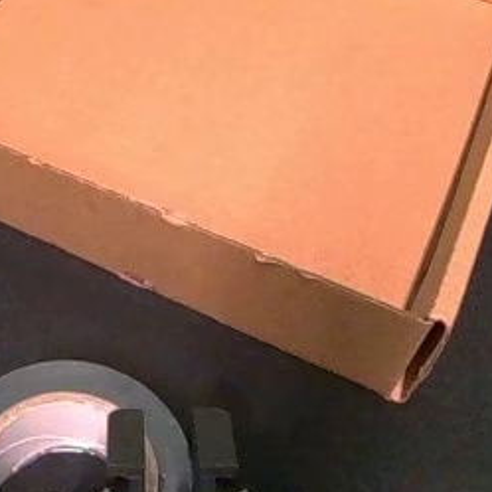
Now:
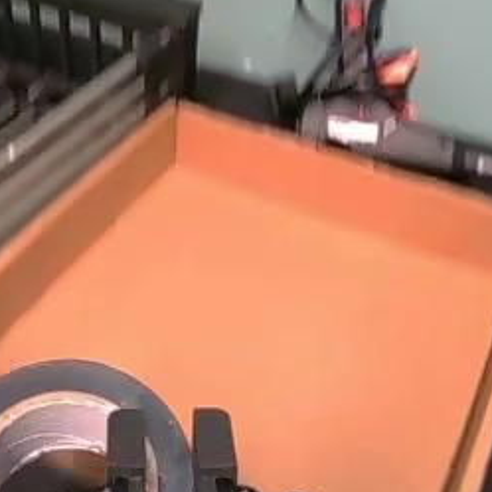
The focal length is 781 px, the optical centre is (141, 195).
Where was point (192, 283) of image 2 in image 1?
[142, 17]
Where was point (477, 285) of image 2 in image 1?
[475, 14]
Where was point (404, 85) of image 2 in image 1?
out of view
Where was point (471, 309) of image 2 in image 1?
[467, 36]
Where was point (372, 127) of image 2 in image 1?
out of view
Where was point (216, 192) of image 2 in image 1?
out of view
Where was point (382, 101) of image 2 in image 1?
out of view
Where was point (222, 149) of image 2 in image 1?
out of view
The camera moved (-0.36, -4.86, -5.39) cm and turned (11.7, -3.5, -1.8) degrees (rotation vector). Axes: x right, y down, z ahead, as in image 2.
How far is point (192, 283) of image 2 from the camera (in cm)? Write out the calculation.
Same point in image 1: (142, 17)
Lens distortion: small
Without the rotation = (142, 17) rotated by (-11.7, 3.5, 1.8) degrees = (192, 180)
Shift in y = 180 - 283 = -103 px
Pixels from centre = 180 - 195 = -15 px
Depth = (focal length × move down - pixels from centre × move ahead) / shift = (781 × (-4.86) - (-15) × (-5.39)) / (-103) = (-3795.66 - 80.85) / (-103) = -3876.51 / (-103) = 37.6 cm
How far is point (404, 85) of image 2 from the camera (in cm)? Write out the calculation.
Same point in image 1: out of view, so can't triangulate
Estimated depth ≈ 43.9 cm
